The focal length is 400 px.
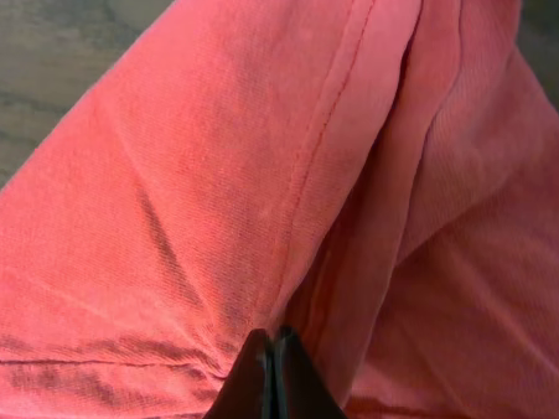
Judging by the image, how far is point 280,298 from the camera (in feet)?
0.33

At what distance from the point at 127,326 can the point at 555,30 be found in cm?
13.7

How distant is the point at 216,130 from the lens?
10.9 cm

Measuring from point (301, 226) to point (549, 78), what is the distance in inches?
2.88

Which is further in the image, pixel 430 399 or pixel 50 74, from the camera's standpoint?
pixel 50 74

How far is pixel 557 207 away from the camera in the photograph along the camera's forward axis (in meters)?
0.10

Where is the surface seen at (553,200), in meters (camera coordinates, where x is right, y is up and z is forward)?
(0.065, 0.002, 0.096)

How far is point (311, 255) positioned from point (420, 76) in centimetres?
5.2

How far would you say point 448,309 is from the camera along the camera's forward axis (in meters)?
0.10

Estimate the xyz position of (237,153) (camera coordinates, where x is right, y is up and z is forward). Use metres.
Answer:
(-0.011, 0.015, 0.108)

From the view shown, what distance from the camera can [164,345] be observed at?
0.11 metres

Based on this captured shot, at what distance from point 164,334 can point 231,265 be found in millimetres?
27

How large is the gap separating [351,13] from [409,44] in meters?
0.02

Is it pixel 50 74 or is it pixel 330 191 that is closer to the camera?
pixel 330 191

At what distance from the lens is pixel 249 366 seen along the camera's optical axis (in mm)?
72

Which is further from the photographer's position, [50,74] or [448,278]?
[50,74]

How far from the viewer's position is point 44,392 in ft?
0.37

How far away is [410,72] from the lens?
10.1 centimetres

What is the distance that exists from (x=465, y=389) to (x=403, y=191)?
0.05 meters

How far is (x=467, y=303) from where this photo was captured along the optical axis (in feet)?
0.32

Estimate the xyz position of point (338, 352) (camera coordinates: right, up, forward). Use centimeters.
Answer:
(1.5, -3.5, 10.0)
